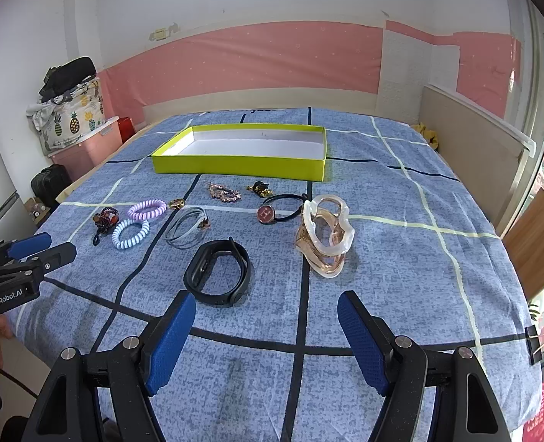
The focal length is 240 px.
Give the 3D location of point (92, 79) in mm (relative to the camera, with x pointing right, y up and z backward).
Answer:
(-1129, 938, -972)

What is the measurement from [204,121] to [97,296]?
517 millimetres

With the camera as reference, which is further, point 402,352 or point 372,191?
point 372,191

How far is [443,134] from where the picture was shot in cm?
93.8

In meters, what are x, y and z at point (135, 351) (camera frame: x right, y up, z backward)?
(-0.046, -0.043, -0.061)

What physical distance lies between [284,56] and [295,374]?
1.554 meters

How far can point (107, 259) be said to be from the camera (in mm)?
214

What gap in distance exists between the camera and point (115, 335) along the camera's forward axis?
0.147m

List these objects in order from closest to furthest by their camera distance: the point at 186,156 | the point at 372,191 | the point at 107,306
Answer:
the point at 107,306 → the point at 372,191 → the point at 186,156

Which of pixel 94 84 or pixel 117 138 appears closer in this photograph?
pixel 94 84

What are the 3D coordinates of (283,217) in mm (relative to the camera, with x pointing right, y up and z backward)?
(13, 4, -265)

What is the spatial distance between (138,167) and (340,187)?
36.2cm

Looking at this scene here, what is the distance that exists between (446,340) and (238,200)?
273 mm

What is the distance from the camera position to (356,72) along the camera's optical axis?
118.0 centimetres

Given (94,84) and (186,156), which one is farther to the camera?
(94,84)

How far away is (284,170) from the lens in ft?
1.038

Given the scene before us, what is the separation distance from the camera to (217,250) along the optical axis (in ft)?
0.719

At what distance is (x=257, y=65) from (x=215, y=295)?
4.979 ft

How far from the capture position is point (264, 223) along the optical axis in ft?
0.842

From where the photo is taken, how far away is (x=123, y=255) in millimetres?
223

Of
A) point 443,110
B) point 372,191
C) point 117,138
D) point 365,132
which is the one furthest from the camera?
point 117,138

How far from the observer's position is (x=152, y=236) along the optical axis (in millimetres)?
245

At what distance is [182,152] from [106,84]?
6.136ft
